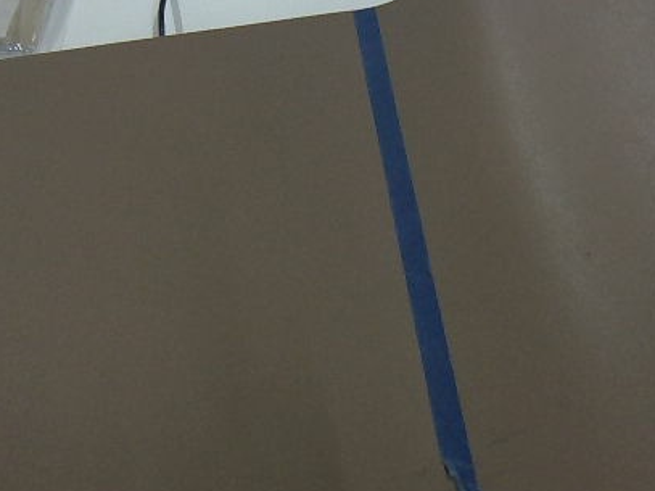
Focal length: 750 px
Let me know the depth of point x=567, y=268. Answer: 27.5 centimetres
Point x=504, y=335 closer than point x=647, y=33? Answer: yep
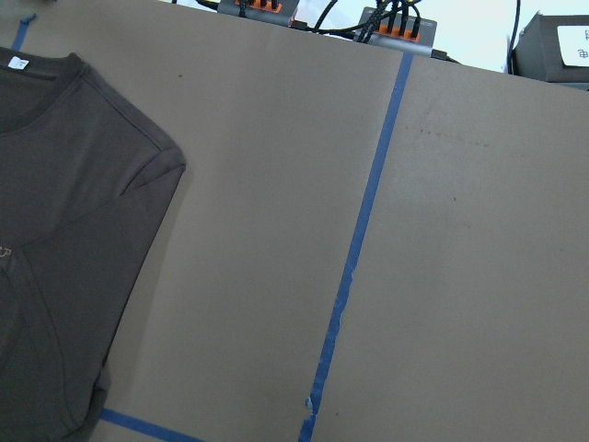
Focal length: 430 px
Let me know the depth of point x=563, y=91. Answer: 40.6 centimetres
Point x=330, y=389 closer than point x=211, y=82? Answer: yep
